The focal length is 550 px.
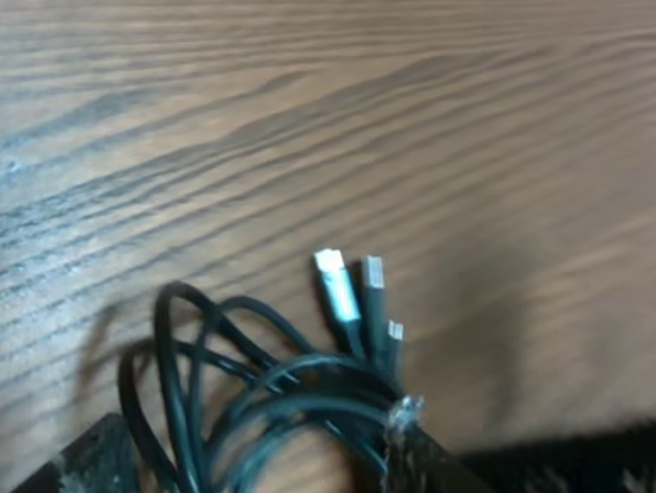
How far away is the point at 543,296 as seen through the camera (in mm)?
310

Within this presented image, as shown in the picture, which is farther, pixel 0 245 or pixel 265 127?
pixel 265 127

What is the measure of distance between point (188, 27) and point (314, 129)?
0.209 feet

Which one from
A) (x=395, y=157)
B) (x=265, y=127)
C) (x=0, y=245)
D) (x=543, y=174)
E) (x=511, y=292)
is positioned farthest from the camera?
(x=543, y=174)

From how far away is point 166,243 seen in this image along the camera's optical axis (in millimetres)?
184

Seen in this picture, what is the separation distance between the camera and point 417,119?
10.54 inches

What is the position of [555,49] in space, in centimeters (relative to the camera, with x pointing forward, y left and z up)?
(34.9, -13.7, 11.9)

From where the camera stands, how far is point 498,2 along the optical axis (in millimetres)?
320

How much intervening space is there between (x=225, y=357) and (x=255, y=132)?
0.282 ft

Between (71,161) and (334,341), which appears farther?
(334,341)

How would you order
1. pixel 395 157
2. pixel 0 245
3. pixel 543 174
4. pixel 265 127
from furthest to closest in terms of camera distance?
pixel 543 174 → pixel 395 157 → pixel 265 127 → pixel 0 245

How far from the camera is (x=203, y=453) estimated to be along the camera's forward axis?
0.167 metres

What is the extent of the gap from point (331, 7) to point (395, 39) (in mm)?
38

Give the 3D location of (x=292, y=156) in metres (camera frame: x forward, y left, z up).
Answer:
(0.221, 0.015, 0.036)

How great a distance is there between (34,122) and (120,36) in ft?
0.146

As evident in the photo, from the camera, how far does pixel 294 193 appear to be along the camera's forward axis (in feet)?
0.719

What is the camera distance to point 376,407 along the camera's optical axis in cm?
20.6

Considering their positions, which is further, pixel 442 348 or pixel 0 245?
pixel 442 348

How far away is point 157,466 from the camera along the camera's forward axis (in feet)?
0.528

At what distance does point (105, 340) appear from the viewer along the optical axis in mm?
167

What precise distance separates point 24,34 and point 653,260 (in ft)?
1.280

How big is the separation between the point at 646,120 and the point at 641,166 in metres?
0.038

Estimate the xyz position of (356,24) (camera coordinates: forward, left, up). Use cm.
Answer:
(25.2, -1.2, 10.0)
